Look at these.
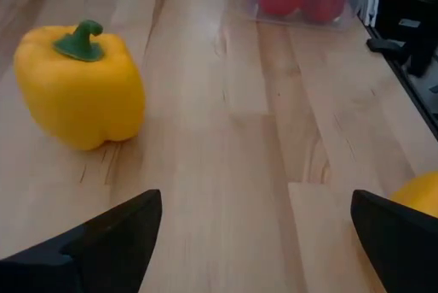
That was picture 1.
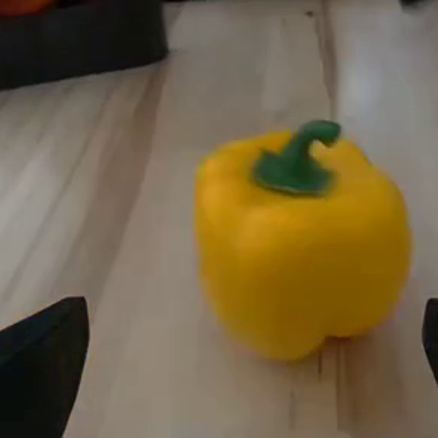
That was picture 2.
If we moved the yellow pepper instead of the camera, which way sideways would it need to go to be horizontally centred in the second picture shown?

Left.

